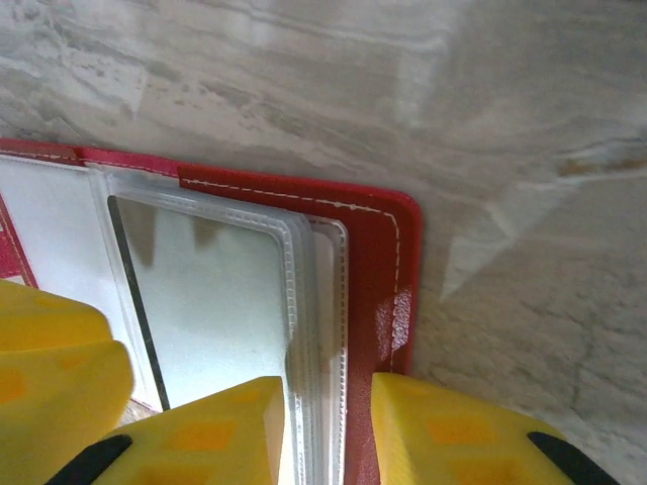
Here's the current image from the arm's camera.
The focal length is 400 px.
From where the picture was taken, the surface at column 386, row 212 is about 74 millimeters away.
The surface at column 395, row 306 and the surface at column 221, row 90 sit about 59 millimeters from each other.
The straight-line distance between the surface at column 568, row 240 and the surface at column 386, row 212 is 30 millimeters.
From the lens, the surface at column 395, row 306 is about 81 millimeters away.
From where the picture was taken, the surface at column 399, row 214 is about 74 millimeters away.
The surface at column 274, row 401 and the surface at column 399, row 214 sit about 45 millimeters from each other.
